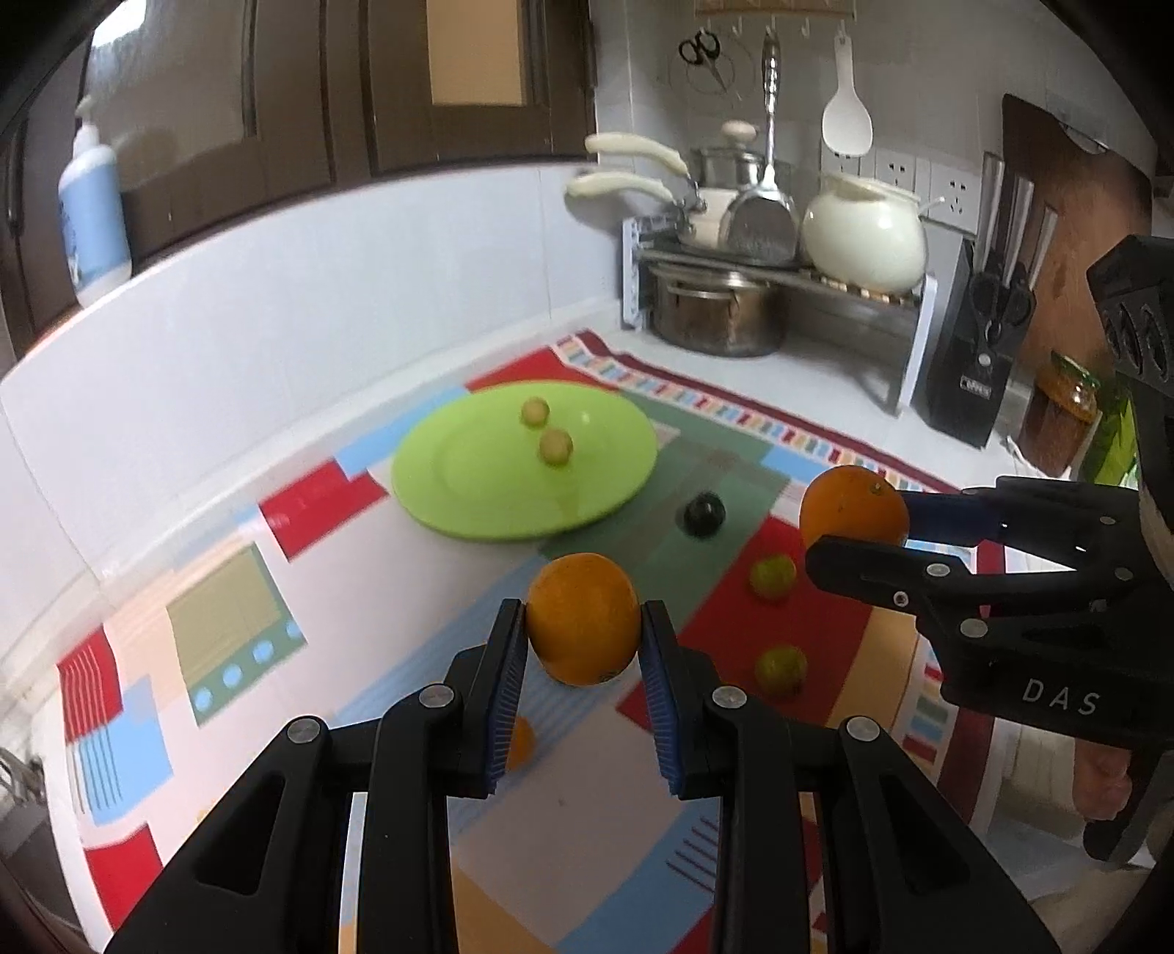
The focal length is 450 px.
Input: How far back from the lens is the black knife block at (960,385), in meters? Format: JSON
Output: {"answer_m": 0.363}
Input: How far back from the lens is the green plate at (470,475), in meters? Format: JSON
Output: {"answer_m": 0.357}
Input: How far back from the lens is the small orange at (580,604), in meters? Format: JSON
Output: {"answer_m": 0.104}
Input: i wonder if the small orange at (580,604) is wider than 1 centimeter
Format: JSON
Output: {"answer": true}
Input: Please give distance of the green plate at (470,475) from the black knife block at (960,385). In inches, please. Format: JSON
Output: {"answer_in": 20.7}
